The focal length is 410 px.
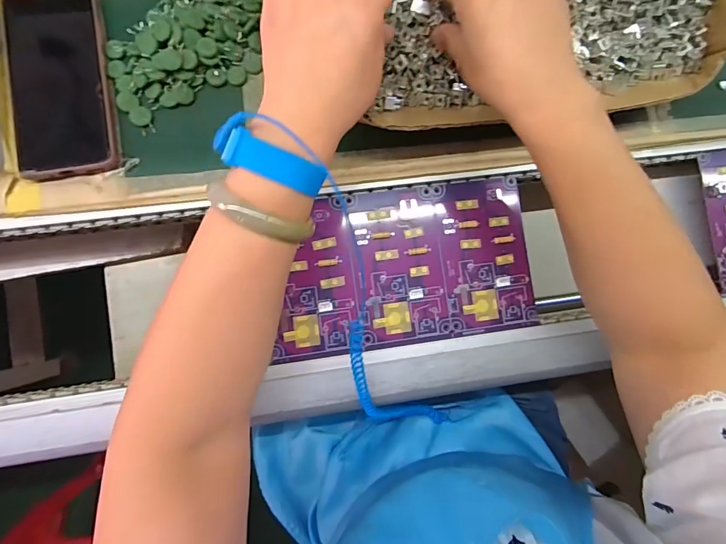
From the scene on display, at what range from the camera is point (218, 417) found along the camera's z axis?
260 mm

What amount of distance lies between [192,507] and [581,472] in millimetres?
891

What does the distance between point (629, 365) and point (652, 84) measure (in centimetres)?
25.2

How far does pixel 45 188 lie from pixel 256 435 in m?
0.363

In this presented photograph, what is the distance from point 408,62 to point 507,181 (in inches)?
5.64

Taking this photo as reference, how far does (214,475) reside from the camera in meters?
0.255

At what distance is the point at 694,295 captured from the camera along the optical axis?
0.254 meters

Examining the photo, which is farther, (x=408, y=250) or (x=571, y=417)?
(x=571, y=417)

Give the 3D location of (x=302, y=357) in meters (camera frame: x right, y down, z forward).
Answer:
(-0.053, 0.078, 0.375)

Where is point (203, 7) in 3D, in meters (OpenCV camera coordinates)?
(-0.139, -0.232, 0.368)

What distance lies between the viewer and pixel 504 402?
499mm

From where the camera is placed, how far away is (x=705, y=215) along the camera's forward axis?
1.298ft

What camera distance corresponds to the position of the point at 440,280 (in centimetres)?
38.1

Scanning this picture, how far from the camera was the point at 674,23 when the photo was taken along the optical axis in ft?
1.111

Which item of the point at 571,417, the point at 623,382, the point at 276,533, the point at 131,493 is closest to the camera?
the point at 131,493

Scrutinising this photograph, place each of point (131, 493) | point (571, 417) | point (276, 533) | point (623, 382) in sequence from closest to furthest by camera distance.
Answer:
point (131, 493) → point (623, 382) → point (276, 533) → point (571, 417)

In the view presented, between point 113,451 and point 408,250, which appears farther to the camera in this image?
point 408,250

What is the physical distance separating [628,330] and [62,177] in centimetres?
47.6

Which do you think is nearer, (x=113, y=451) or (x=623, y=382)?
(x=113, y=451)

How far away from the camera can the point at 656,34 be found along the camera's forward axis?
34.0 centimetres

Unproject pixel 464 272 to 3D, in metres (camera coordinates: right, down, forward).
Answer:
(0.098, 0.001, 0.382)

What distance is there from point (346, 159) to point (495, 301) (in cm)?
19.2

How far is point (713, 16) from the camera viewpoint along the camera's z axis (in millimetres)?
337
